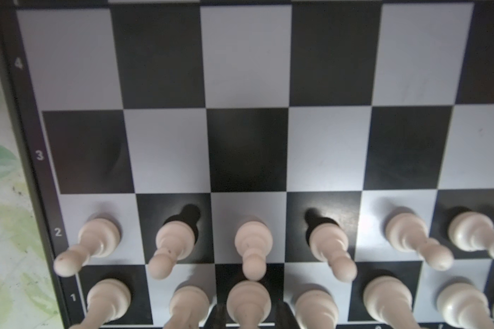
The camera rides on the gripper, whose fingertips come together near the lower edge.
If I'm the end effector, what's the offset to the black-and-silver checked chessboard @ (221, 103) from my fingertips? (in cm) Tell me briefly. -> Estimate: 1.0 cm left, 7.2 cm up and 3.3 cm forward.
